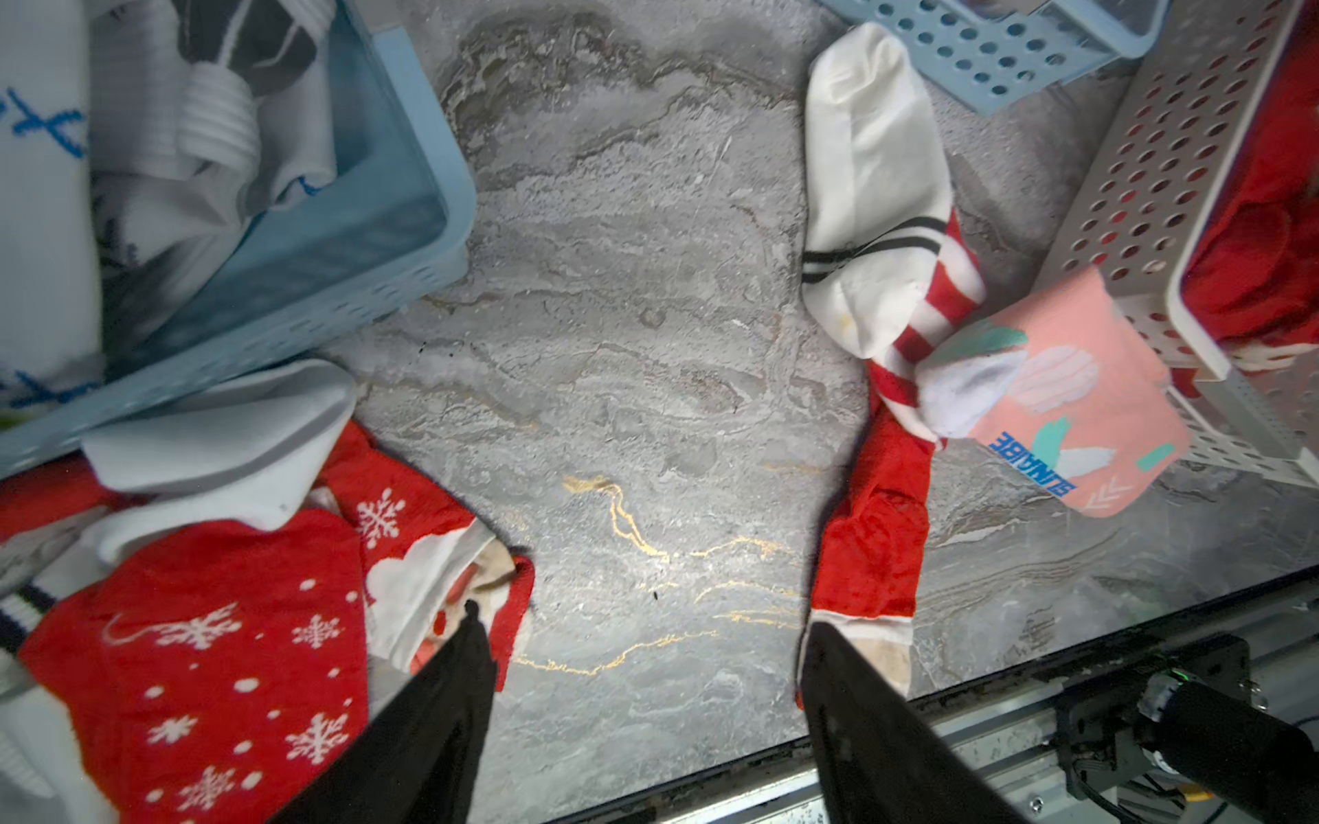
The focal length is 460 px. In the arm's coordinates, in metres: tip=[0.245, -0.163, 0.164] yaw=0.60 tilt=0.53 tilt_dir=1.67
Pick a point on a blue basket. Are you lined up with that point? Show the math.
Blue basket: at (332, 261)
Spot straight below the gripper: (571, 490)
Error right in the picture ~ -0.108 m
Error up in the picture ~ 0.106 m
Picture right, in the arm's axes = (cos(yaw), sin(yaw)) = (cos(0.60), sin(0.60)) = (0.825, 0.565)
Picture up, in the arm's axes = (-sin(yaw), cos(yaw)) = (-0.565, 0.825)
Move = error right * picture right + error up * picture up = -0.108 * (0.825, 0.565) + 0.106 * (-0.565, 0.825) = (-0.149, 0.026) m
Goal = tip + move = (0.245, -0.163) + (-0.149, 0.026) = (0.096, -0.137) m
Distance to move = sqrt((-0.149)**2 + 0.026**2) = 0.151 m
Lined up (within 0.02 m)? 0.151 >= 0.02, so no
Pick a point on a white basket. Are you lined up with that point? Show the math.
White basket: at (1161, 169)
Spot straight below the gripper: (571, 490)
Error right in the picture ~ 0.348 m
Error up in the picture ~ 0.172 m
Picture right, in the arm's axes = (cos(yaw), sin(yaw)) = (cos(0.60), sin(0.60)) = (0.825, 0.565)
Picture up, in the arm's axes = (-sin(yaw), cos(yaw)) = (-0.565, 0.825)
Move = error right * picture right + error up * picture up = 0.348 * (0.825, 0.565) + 0.172 * (-0.565, 0.825) = (0.190, 0.339) m
Goal = tip + move = (0.245, -0.163) + (0.190, 0.339) = (0.435, 0.176) m
Distance to move = sqrt(0.190**2 + 0.339**2) = 0.389 m
Lined up (within 0.02 m)? 0.389 >= 0.02, so no
